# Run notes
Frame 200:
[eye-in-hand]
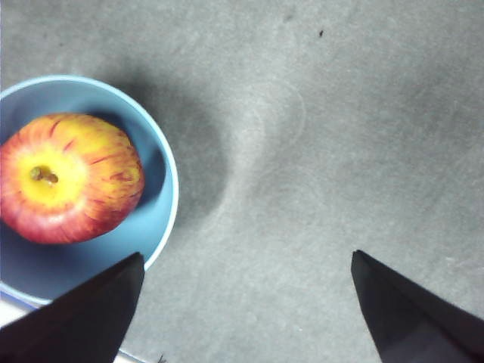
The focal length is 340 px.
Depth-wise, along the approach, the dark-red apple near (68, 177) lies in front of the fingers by 5.6 cm.
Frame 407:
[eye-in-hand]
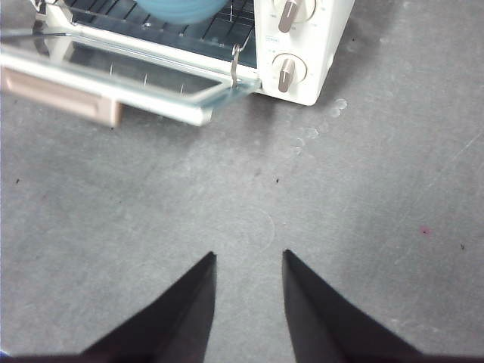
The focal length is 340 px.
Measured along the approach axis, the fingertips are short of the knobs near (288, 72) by 24.7 cm.
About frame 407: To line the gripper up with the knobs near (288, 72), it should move 3.9 cm right and 5.0 cm up.
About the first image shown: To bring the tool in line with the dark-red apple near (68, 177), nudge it left.
